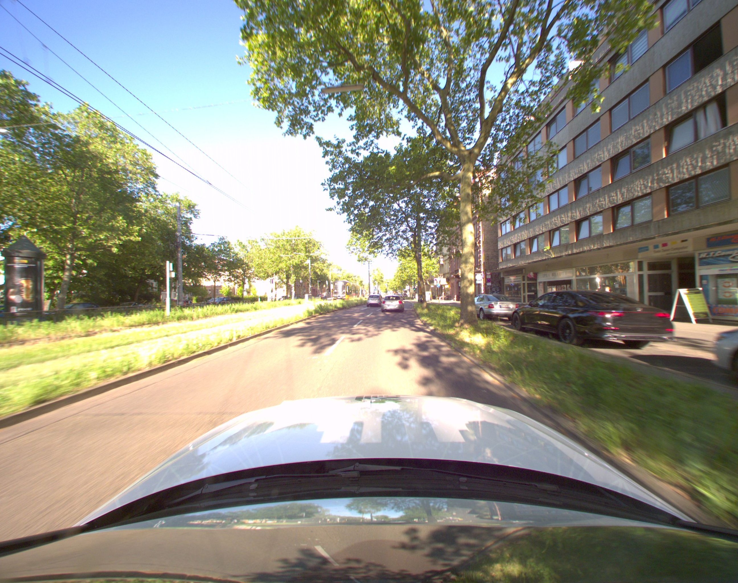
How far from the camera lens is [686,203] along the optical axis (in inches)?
482

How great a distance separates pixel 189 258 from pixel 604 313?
38.1 metres

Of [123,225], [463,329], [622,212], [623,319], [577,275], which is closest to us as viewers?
[623,319]

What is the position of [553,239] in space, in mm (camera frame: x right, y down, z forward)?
(13953, -3833, 21477)

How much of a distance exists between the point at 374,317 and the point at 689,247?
15153mm

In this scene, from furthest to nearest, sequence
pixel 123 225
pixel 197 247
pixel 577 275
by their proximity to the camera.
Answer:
pixel 197 247 → pixel 123 225 → pixel 577 275

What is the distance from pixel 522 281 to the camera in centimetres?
2622

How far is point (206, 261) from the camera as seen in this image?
3360 centimetres

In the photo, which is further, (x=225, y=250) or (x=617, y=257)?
(x=225, y=250)

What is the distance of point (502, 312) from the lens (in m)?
13.6

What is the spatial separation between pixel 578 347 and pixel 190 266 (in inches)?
1589

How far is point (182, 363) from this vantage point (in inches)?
240

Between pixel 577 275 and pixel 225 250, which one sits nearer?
pixel 577 275

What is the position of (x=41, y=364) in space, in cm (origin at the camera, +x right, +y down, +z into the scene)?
(-710, 157, 589)

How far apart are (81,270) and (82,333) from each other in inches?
1090

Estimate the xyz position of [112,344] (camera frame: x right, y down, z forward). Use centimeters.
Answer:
(-755, 154, 798)

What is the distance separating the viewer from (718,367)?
4347 mm

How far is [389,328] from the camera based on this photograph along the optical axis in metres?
11.9

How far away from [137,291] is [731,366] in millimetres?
53487

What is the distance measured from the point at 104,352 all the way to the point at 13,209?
2087cm

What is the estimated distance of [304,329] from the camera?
11931 millimetres

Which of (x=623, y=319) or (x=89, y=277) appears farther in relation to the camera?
(x=89, y=277)

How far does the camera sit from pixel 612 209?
619 inches
